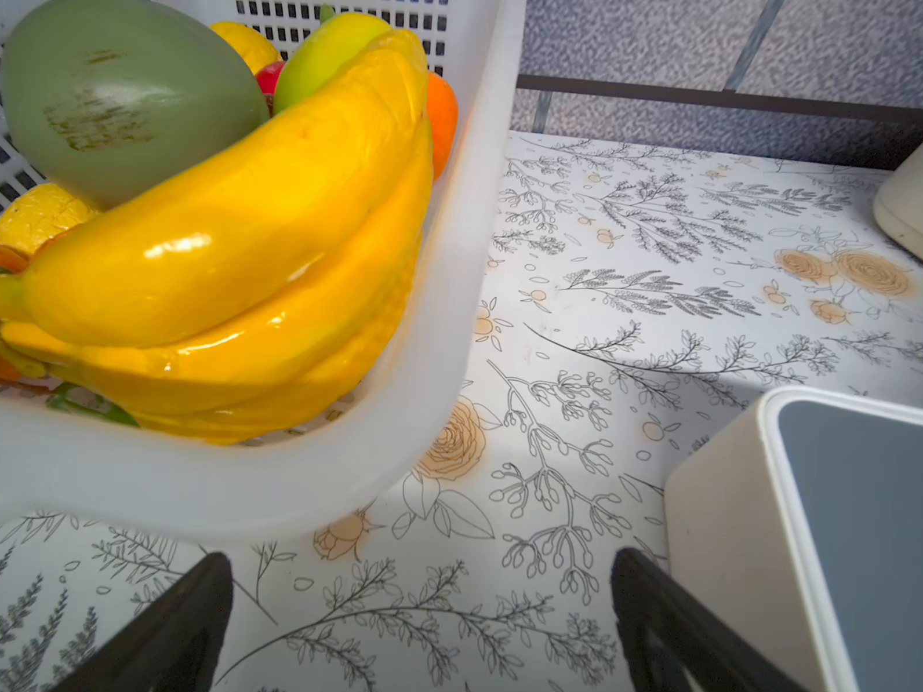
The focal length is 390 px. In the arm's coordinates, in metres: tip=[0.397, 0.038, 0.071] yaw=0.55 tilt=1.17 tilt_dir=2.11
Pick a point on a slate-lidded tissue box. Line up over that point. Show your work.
Slate-lidded tissue box: at (818, 503)
Spot straight below the gripper: (415, 608)
Offset right in the picture ≈ 0.111 m
Offset up in the picture ≈ 0.014 m
Picture right, in the arm's axes = (cos(yaw), sin(yaw)) = (cos(0.55), sin(0.55)) = (0.853, 0.523)
Picture up, in the arm's axes = (-sin(yaw), cos(yaw)) = (-0.523, 0.853)
Move = offset right × picture right + offset up × picture up = 0.111 × (0.853, 0.523) + 0.014 × (-0.523, 0.853) = (0.087, 0.070) m
Goal = tip + move = (0.397, 0.038) + (0.087, 0.070) = (0.484, 0.108) m
Length of the move = √(0.087² + 0.070²) = 0.112 m
Lined up already (within 0.02 m)? 0.112 ≥ 0.02, so no
